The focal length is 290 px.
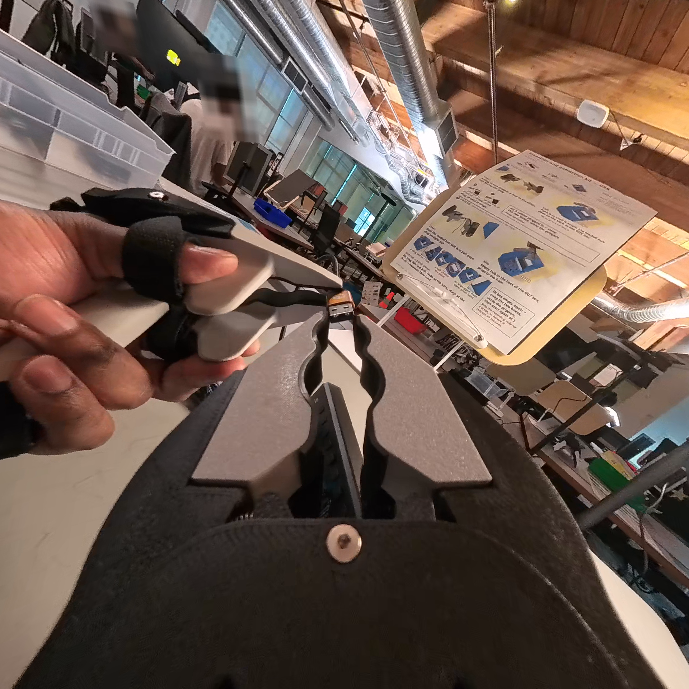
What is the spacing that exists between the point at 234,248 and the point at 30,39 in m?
4.856

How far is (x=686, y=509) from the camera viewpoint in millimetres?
2589

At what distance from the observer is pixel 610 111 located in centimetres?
248.2

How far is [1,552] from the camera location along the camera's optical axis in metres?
0.119

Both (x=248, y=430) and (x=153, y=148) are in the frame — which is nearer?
(x=248, y=430)

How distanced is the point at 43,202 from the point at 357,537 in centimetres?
48.8

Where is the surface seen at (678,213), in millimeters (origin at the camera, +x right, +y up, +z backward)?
(3630, 1424, -3139)

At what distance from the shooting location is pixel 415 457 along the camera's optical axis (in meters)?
0.070

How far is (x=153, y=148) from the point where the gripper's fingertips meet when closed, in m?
0.532

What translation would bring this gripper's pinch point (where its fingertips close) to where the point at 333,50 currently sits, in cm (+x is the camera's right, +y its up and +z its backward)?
(-16.8, 451.9, -430.7)

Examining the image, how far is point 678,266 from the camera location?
13.185 feet

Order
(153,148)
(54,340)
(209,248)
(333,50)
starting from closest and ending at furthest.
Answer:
1. (54,340)
2. (209,248)
3. (153,148)
4. (333,50)

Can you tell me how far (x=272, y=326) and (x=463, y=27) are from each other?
14.883 ft

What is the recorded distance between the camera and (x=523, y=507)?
6.1cm

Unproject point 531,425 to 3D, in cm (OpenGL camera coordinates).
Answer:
(116.7, -50.4, -180.2)

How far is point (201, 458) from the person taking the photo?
0.068 metres

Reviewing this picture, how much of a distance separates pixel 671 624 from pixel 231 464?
2620 millimetres

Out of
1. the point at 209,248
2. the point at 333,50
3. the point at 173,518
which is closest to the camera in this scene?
the point at 173,518

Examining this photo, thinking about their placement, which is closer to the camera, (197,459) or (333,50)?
(197,459)

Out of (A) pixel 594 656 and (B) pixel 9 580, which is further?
(B) pixel 9 580

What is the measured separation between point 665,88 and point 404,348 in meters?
3.952

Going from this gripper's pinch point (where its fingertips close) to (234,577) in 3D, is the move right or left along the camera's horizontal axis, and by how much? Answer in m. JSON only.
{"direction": "left", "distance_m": 0.016}

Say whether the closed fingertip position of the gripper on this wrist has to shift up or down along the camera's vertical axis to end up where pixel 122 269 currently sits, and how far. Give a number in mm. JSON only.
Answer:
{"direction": "up", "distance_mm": 18}

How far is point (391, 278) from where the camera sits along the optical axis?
594mm

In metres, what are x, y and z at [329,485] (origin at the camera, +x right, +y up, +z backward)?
(-0.011, -0.104, -0.213)

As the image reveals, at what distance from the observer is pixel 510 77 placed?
286.7 centimetres

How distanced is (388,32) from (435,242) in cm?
347.9
